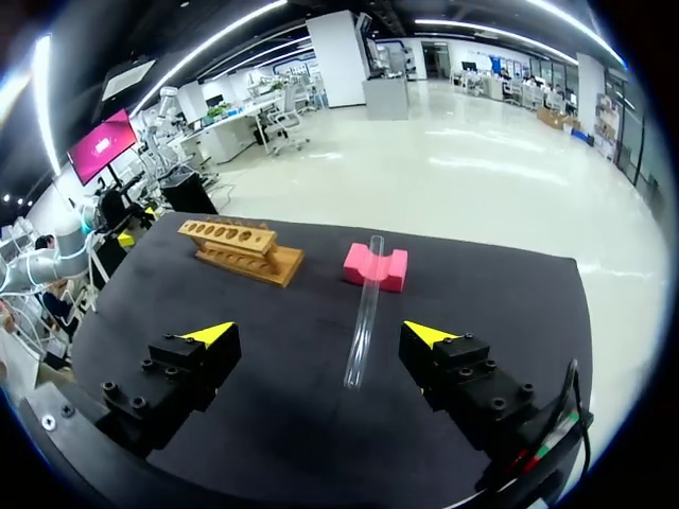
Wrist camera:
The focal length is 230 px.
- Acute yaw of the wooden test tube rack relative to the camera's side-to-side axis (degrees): 20
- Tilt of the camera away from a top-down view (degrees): 44
